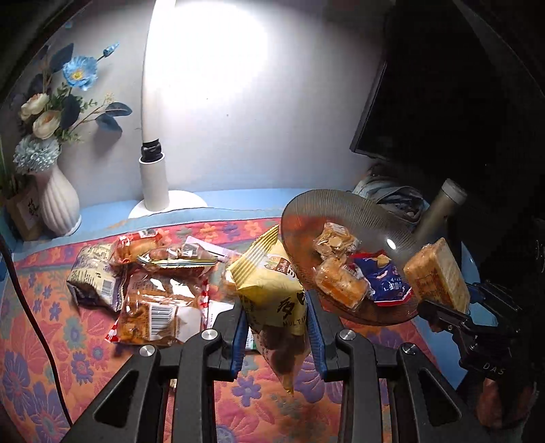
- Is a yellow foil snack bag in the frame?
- yep
